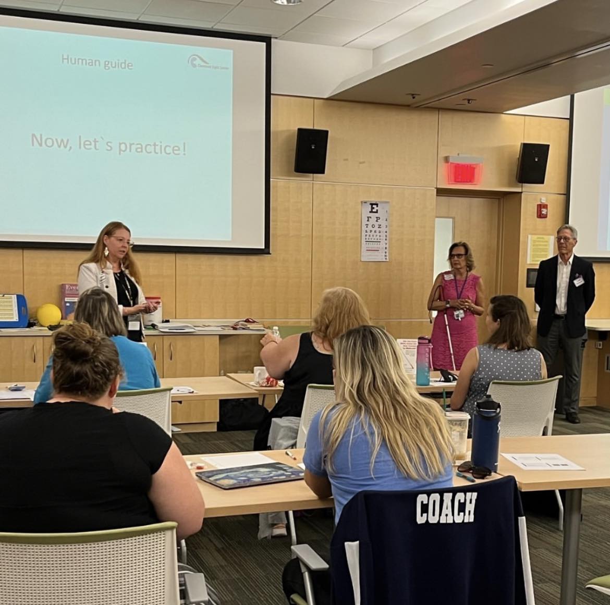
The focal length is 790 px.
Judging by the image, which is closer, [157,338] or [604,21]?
[604,21]

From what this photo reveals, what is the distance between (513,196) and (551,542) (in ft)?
15.7

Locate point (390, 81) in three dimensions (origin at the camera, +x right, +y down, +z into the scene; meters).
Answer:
(0.73, -1.89, 6.71)

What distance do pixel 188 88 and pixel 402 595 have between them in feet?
19.1

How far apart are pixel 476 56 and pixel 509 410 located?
9.99 ft

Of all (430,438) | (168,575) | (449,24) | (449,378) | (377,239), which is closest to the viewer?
(168,575)

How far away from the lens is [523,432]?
412 centimetres

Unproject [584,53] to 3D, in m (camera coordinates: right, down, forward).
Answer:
(2.05, -1.83, 5.79)

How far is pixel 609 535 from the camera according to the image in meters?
4.39

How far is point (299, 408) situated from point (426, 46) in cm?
330

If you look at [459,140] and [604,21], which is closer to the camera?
[604,21]

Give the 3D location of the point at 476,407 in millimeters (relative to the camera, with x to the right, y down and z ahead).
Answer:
(606, 369, 2777)

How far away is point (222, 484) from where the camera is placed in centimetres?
252

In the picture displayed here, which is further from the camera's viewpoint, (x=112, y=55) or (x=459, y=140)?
(x=459, y=140)

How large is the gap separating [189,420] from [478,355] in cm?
333

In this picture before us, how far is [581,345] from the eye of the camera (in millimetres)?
7578

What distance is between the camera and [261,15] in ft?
21.5

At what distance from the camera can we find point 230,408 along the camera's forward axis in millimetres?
6828

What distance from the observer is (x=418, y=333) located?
799cm

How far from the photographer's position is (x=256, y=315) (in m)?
7.34

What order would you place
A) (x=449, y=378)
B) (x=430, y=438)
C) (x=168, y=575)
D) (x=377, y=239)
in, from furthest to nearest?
(x=377, y=239) → (x=449, y=378) → (x=430, y=438) → (x=168, y=575)

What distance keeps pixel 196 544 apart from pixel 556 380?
2061mm

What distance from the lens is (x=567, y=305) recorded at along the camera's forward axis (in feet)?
24.7
